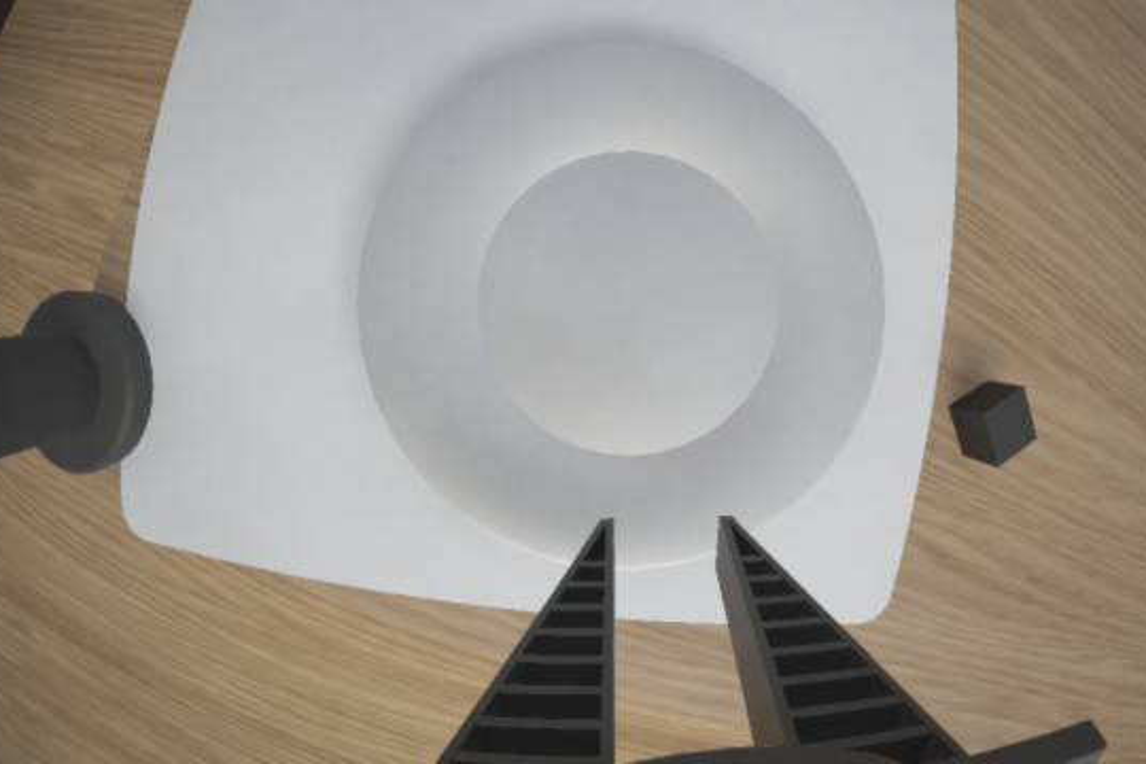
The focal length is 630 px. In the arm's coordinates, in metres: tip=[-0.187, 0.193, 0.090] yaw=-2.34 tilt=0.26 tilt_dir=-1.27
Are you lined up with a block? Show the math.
Block: at (994, 423)
Going straight down, the gripper lands at: (603, 435)
Error right in the picture ~ 0.188 m
Error up in the picture ~ -0.002 m
Picture right, in the arm's axes = (cos(yaw), sin(yaw)) = (cos(-2.34), sin(-2.34)) = (-0.696, -0.718)
Picture up, in the arm's axes = (-sin(yaw), cos(yaw)) = (0.718, -0.696)
Move = error right * picture right + error up * picture up = 0.188 * (-0.696, -0.718) + (-0.002) * (0.718, -0.696) = (-0.132, -0.134) m
Target = tip + move = (-0.187, 0.193) + (-0.132, -0.134) = (-0.319, 0.059) m
Distance to move = sqrt((-0.132)**2 + (-0.134)**2) = 0.188 m
Lined up (within 0.02 m)? 0.188 >= 0.02, so no
